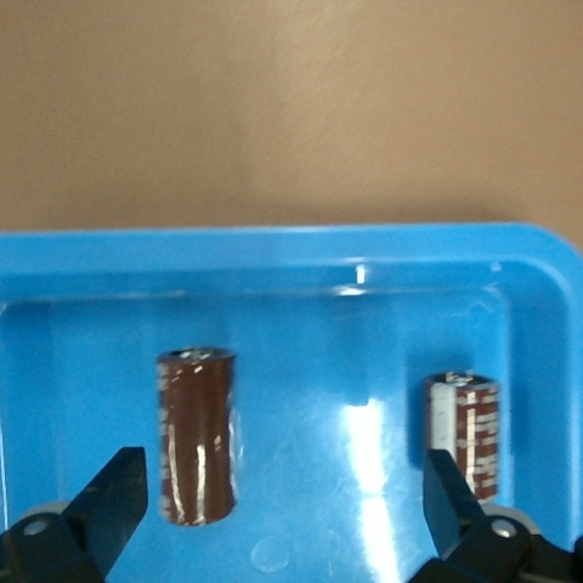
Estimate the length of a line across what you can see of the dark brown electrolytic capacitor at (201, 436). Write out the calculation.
Real span ≈ 2.4 cm
Endpoints: (162, 436), (230, 436)
Span in pixels = 230 - 162 = 68 px
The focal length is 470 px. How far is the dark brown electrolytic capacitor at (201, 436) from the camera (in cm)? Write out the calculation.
Distance from the camera = focal length · real span / span in pixels = 470 · 2.4 / 68 = 16.6 cm
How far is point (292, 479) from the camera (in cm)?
20.0
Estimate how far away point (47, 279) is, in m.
0.166
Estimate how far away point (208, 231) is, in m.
0.162
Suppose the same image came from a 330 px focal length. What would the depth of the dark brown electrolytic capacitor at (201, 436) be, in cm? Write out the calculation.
Distance from the camera = focal length · real span / span in pixels = 330 · 2.4 / 68 = 11.6 cm
